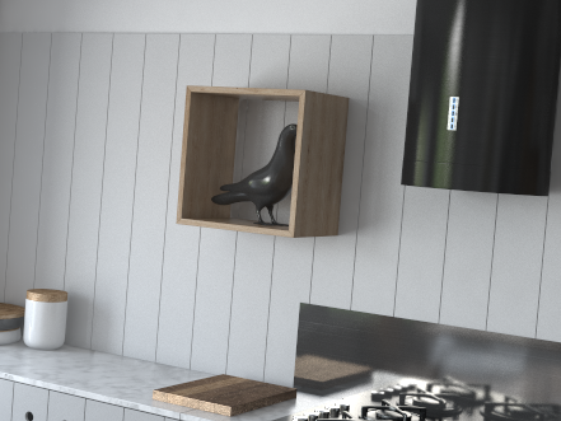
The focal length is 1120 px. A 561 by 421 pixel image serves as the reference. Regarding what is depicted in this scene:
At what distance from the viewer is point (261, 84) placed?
3844 millimetres

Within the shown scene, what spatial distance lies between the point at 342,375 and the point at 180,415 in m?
0.62

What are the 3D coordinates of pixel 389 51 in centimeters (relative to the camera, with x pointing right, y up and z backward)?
(35, 51, -360)

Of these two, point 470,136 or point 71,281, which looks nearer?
point 470,136

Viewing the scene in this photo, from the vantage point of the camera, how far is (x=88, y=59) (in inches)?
166

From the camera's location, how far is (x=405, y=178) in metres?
3.20

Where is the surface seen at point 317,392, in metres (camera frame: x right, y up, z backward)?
(0.12, -0.60, -3.73)

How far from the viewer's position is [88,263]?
13.9 feet

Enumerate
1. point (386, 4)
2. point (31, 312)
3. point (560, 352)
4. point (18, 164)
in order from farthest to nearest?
1. point (18, 164)
2. point (31, 312)
3. point (386, 4)
4. point (560, 352)

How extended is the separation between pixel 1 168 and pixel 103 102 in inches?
22.6

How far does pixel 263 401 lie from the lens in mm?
3493

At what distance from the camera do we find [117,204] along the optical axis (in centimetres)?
416

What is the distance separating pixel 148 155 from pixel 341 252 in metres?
0.86

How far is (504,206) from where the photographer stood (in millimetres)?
3417

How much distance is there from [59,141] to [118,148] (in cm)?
30

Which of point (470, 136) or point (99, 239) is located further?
point (99, 239)

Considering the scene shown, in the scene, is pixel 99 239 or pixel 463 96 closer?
pixel 463 96

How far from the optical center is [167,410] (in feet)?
11.0

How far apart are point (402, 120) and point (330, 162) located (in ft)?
0.87

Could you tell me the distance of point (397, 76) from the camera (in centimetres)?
359

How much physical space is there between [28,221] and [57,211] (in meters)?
0.16

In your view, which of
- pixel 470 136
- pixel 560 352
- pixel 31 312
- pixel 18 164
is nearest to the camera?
pixel 470 136

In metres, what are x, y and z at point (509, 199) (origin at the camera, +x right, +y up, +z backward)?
(0.69, 0.03, -3.41)
